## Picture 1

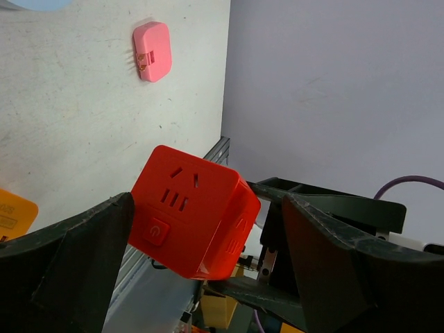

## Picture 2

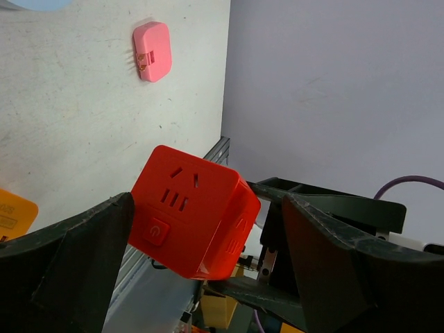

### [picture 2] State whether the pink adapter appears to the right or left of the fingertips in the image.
Left.

